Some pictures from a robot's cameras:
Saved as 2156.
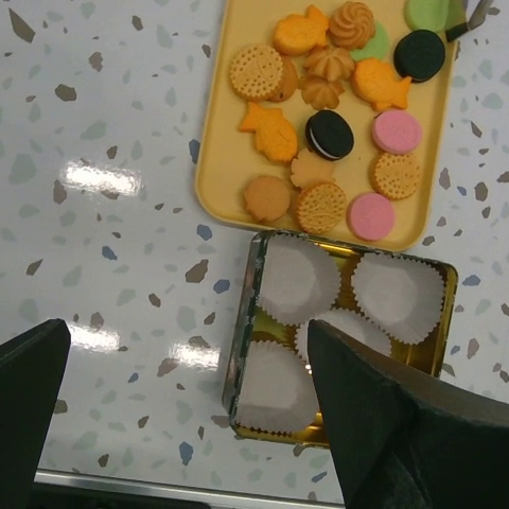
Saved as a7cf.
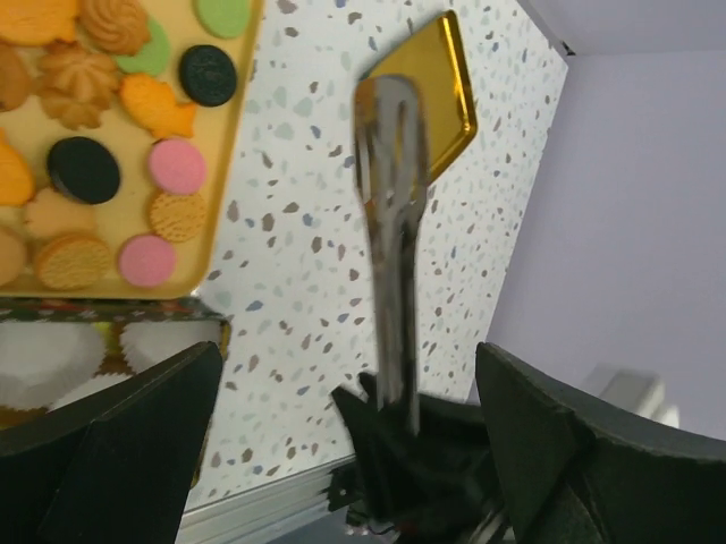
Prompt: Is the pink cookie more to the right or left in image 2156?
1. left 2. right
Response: 2

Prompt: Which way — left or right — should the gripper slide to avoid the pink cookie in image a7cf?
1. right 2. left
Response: 1

